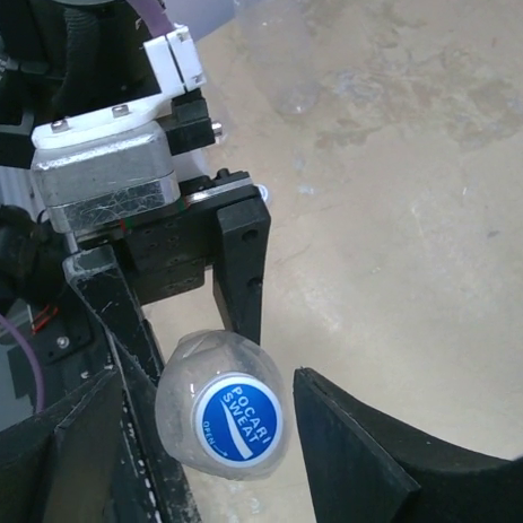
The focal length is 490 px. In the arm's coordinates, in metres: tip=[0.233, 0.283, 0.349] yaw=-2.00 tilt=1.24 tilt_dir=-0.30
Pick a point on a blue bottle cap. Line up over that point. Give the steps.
Blue bottle cap: pixel (237, 410)
Spot straight below the gripper: (344, 466)
Error right in the picture ≈ 0.002 m
Error up in the picture ≈ -0.006 m, after correcting for the viewing angle (in raw pixels, the point is above the landing spot)
Picture right, in the arm's axes = (cos(yaw), sin(yaw)) = (cos(-2.00), sin(-2.00)) = (-0.416, -0.909)
Picture up, in the arm's axes = (-sin(yaw), cos(yaw)) = (0.909, -0.416)
Move = error right × picture right + error up × picture up = 0.002 × (-0.416, -0.909) + (-0.006) × (0.909, -0.416) = (-0.006, 0.001) m
New position = tip + move = (0.233, 0.283) + (-0.006, 0.001) = (0.227, 0.284) m
Distance to move = √((-0.006)² + 0.001²) = 0.006 m
Already lined up (within 0.02 m)? 0.006 < 0.02, so yes
